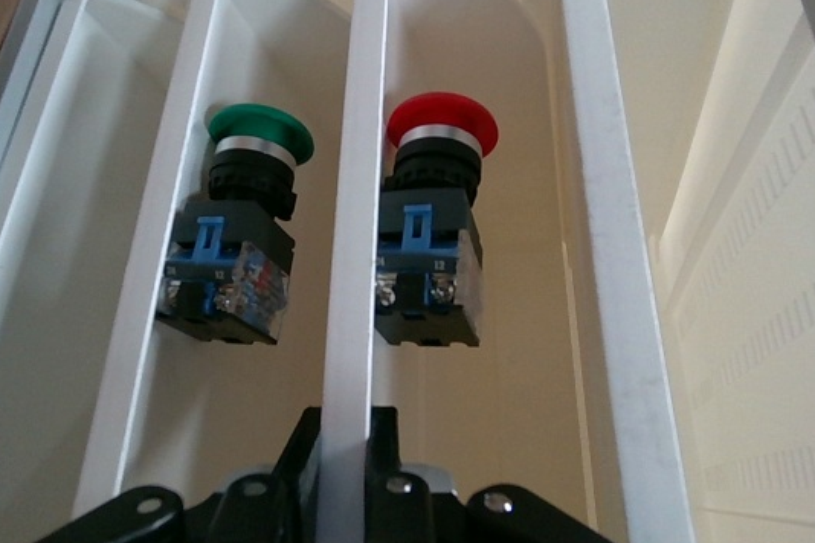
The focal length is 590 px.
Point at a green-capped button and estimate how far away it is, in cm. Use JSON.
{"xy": [249, 119], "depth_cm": 19.8}
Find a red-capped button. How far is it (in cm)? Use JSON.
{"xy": [432, 109], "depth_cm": 19.2}
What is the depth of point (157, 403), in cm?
16.7
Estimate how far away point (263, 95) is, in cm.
23.7
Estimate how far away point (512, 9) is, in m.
0.234
